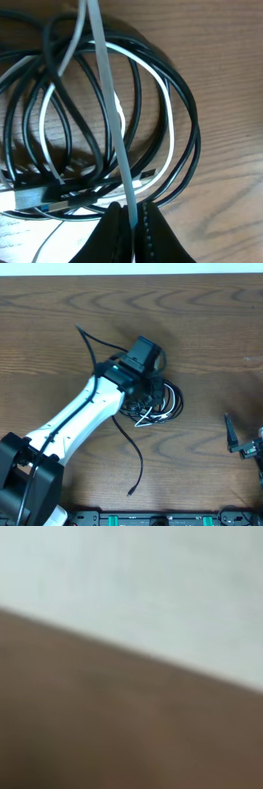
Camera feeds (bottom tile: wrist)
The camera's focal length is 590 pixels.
What's the front-to-back distance from pixel x=209, y=749 to pixel x=262, y=661, relative to the camera? Answer in a sentence.
=> Behind pixel x=209, y=749, at a greater camera distance, sits pixel x=262, y=661, by 0.092 metres.
Where along the depth axis is pixel x=84, y=595, counting from the camera? Answer in a sentence.
=> Relative to the camera, pixel x=84, y=595 sits at a depth of 0.693 metres.
Where along the depth axis is pixel x=129, y=566, counting from the camera? Answer in a sentence.
=> Pixel x=129, y=566 lies at roughly 0.654 metres from the camera.
How far does the camera sit from pixel x=78, y=579? Answer in a sentence.
=> The range from the camera to pixel x=78, y=579 is 0.690 metres.
Pixel x=28, y=601 — depth? Answer in a sentence.
=> Pixel x=28, y=601 lies at roughly 0.734 metres from the camera.
Pixel x=173, y=614 — depth? Answer in a sentence.
=> The estimated depth of pixel x=173, y=614 from the camera is 0.642 metres.
